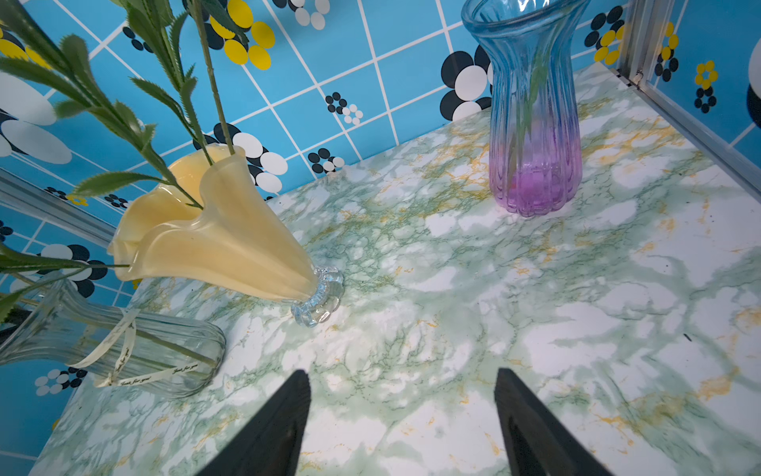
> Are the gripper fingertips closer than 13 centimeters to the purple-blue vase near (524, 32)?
no
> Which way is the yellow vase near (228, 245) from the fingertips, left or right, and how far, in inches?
Estimate: 6.2 inches left.
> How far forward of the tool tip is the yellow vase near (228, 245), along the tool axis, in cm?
Estimated 15.2 centimeters.
